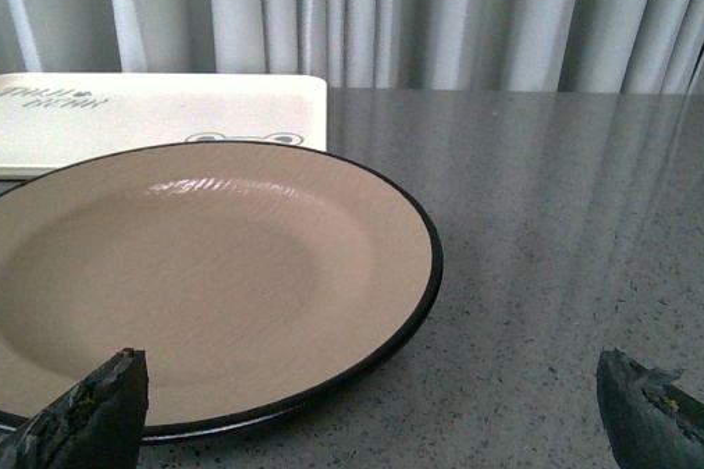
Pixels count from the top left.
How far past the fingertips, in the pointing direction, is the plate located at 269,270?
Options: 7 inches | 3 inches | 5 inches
7 inches
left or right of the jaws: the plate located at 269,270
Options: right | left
left
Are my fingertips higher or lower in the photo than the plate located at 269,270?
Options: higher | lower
lower
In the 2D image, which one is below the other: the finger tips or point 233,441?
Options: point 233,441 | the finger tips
point 233,441
